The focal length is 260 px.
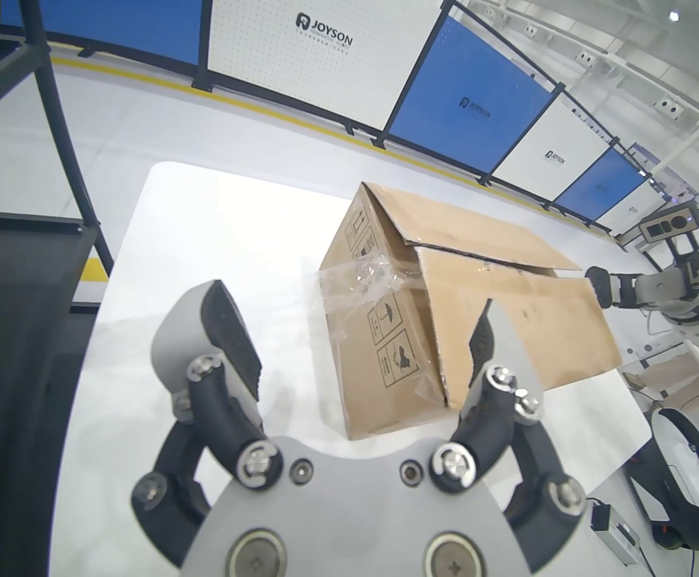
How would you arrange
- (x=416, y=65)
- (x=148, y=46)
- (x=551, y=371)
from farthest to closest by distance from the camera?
(x=416, y=65), (x=148, y=46), (x=551, y=371)

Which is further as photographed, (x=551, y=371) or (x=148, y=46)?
(x=148, y=46)

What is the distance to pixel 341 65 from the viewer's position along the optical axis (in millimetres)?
1900

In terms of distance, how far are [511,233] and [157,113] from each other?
2.006 meters

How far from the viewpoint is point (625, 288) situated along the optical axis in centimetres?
33.0

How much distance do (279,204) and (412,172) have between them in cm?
223.3

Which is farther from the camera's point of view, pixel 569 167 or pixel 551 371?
pixel 569 167

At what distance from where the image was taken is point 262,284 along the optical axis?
35.4 cm

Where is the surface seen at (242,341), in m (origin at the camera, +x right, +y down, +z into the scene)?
(-0.045, 0.021, 0.103)

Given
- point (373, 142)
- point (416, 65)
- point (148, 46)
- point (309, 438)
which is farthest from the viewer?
point (373, 142)

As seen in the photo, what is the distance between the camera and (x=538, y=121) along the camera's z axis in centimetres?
248.9

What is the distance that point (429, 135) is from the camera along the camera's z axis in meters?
2.490

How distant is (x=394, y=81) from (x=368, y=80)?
21.3 cm

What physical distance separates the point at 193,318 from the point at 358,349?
0.201 m

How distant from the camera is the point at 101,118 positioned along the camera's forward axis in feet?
4.096

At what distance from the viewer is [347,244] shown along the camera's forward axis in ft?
1.007

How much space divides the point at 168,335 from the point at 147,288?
27.5 centimetres

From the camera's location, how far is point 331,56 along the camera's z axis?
6.031 feet

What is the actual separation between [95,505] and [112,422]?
0.061m

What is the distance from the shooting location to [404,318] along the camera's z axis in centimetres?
20.6

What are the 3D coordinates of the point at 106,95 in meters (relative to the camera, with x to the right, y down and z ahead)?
(-1.434, -1.100, 1.360)

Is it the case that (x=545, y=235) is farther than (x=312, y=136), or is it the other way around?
(x=545, y=235)

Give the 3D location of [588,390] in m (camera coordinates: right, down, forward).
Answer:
(0.475, 0.211, 0.508)
